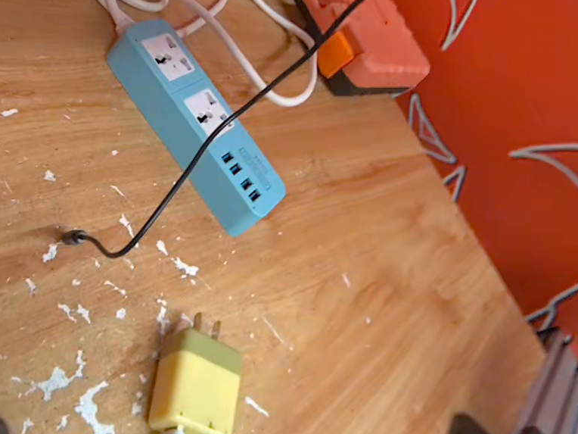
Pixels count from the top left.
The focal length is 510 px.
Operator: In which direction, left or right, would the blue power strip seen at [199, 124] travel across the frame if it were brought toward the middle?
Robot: Right.
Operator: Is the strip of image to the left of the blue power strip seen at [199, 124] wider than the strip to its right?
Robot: No.
